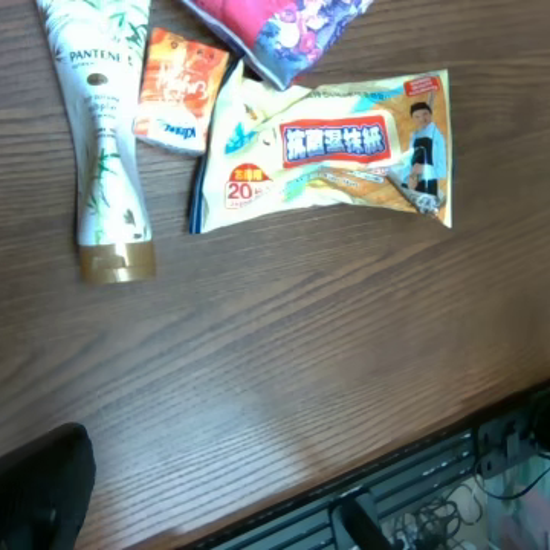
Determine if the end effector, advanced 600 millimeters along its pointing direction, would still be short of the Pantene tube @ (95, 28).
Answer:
no
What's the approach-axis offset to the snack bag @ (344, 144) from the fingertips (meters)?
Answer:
Approx. 0.320 meters.
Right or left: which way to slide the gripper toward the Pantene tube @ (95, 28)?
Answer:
Left, that's it.
